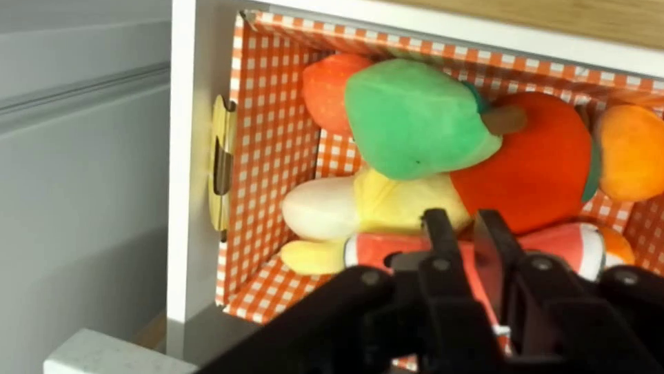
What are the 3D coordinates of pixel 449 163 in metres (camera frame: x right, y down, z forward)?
(0.059, -0.012, 0.251)

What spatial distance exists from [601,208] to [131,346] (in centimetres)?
30.9

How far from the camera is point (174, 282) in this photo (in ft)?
1.11

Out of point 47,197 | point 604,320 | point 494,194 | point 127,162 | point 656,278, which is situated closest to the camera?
point 604,320

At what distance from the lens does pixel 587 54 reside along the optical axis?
0.21 metres

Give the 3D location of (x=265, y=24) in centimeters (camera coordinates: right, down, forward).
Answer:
(-3.3, -8.2, 25.5)

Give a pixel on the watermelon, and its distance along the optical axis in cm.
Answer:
(385, 245), 28.1 cm

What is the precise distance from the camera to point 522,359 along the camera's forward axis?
0.314ft

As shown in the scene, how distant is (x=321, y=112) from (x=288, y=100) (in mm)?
24

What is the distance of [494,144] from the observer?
25.0cm

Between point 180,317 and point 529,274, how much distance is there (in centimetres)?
28.2

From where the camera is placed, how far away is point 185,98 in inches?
11.22

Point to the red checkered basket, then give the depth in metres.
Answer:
[274, 102], 0.302 metres

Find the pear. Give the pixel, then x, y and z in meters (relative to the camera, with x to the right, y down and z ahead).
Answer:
(416, 119), at (0.041, -0.033, 0.242)

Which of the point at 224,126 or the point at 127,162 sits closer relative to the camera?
the point at 224,126

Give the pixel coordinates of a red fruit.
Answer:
[529,171]

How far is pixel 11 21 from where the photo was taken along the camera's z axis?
1.130ft

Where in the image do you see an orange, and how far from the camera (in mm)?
[636, 153], 265 mm

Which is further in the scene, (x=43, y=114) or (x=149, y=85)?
(x=149, y=85)

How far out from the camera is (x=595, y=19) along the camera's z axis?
0.627 feet

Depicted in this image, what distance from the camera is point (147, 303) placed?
0.52 metres

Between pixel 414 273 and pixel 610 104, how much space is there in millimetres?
223

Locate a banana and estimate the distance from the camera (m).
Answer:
[405, 201], 0.294 m
